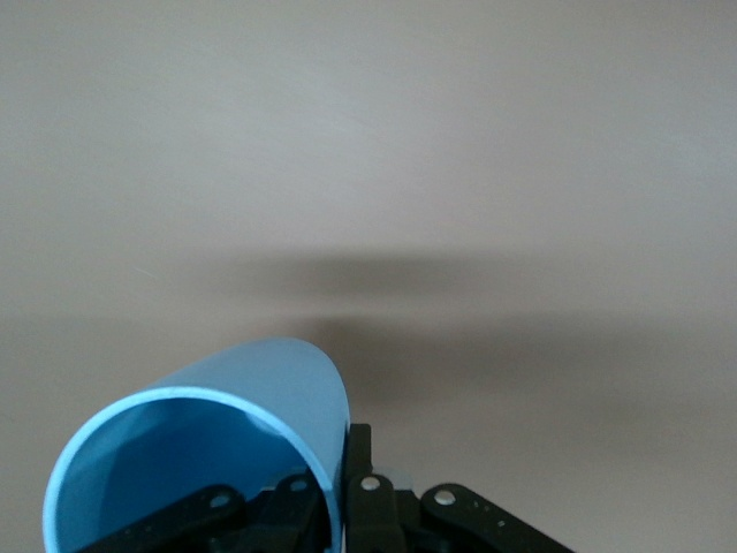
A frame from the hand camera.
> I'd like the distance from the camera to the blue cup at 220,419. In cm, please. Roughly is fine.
20 cm
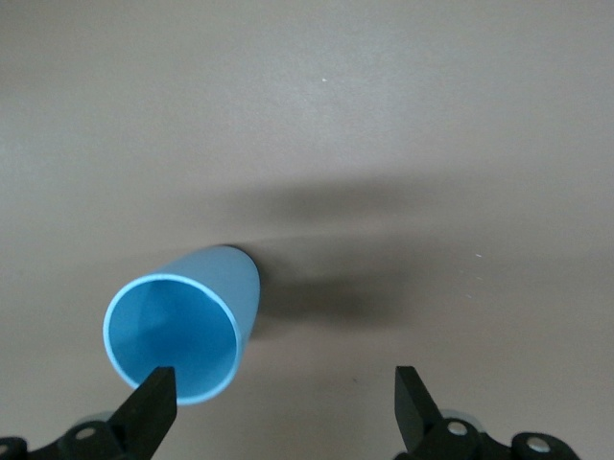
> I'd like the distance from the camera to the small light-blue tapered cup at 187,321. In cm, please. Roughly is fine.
28 cm
